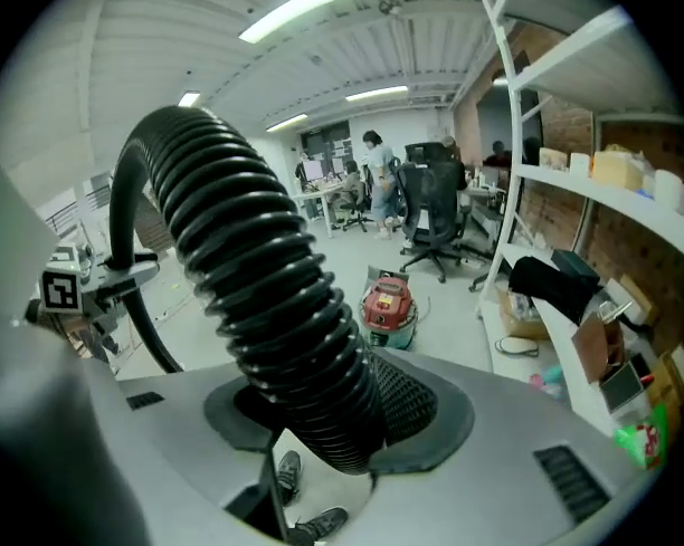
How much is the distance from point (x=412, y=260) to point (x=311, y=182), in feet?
Approx. 6.9 ft
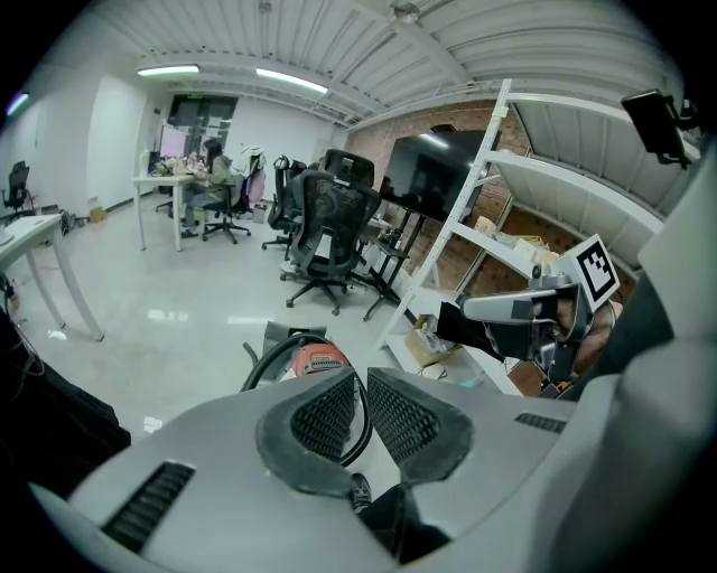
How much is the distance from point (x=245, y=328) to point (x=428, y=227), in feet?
Approx. 6.3 ft
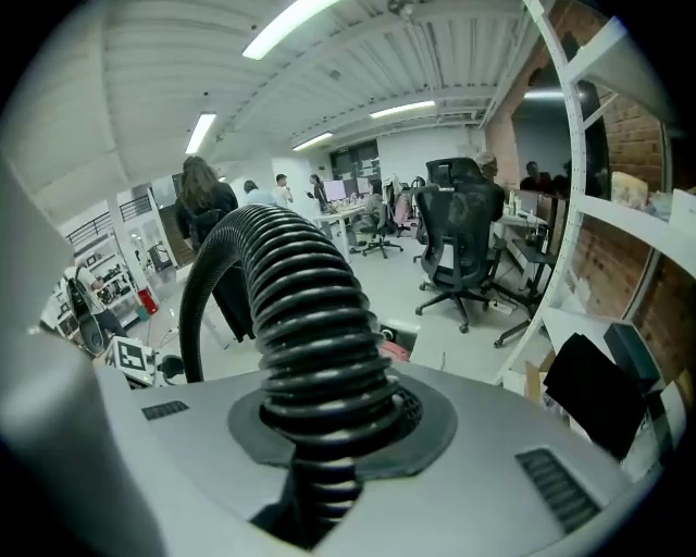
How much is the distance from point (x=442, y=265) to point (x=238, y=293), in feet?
Approx. 4.7 ft
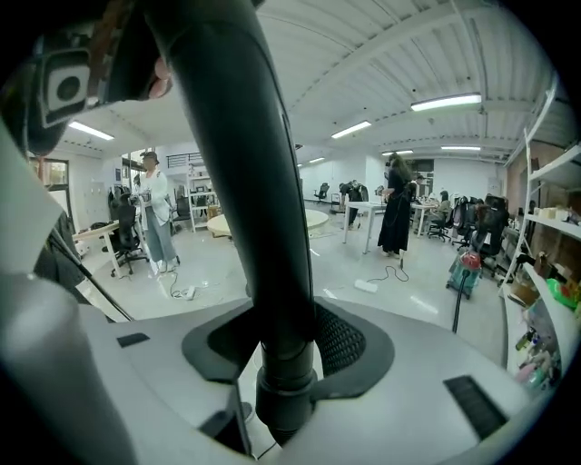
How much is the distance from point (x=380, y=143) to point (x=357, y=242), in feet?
Approx. 14.2 ft
